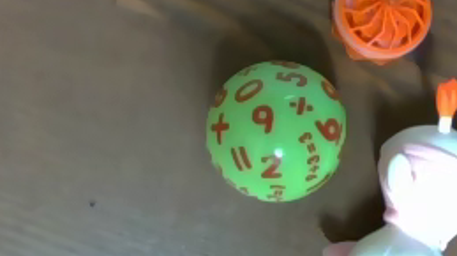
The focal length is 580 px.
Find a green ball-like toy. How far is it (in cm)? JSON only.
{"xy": [276, 115], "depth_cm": 24.2}
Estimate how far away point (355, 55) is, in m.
0.311
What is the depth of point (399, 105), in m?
0.318
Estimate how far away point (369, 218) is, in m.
0.308
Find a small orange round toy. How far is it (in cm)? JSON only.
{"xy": [382, 2], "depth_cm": 29.6}
